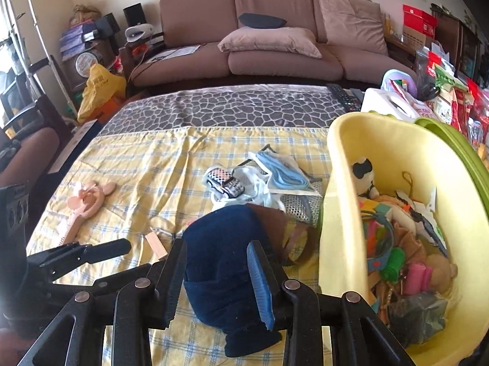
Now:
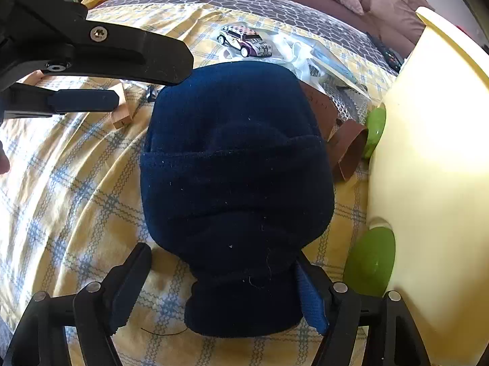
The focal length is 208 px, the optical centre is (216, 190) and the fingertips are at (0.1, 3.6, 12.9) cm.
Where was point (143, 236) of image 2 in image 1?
[194, 321]
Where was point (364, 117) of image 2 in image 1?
[316, 211]
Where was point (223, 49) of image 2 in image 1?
[212, 193]
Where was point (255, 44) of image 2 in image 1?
[231, 188]
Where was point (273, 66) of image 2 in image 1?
[242, 209]
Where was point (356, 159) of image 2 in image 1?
[311, 245]
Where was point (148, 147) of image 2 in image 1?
[186, 279]
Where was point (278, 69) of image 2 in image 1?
[246, 215]
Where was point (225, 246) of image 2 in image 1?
[234, 318]
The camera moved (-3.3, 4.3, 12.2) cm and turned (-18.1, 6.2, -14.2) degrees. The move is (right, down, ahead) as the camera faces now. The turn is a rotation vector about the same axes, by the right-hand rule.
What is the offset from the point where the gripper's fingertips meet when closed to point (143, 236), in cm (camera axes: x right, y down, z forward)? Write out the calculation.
In image 1: (194, 321)
Lens distortion: too large to triangulate
Estimated depth ≈ 11.8 cm
Right of the camera ≈ -4.4 cm
Down from the camera ≈ 2.8 cm
From the fingertips = (right, down, depth) - fingertips = (-4.4, 2.8, 11.8) - (0.1, 3.6, 12.9) = (-4.5, -0.8, -1.1) cm
Between the fingers? maybe
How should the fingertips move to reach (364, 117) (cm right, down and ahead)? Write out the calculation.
In image 1: (316, 211)
Lens distortion: too large to triangulate
Estimated depth ≈ 15.1 cm
Right of the camera ≈ 14.0 cm
Down from the camera ≈ -7.0 cm
From the fingertips = (right, down, depth) - fingertips = (14.0, -7.0, 15.1) - (0.1, 3.6, 12.9) = (13.9, -10.6, 2.2) cm
Between the fingers? no
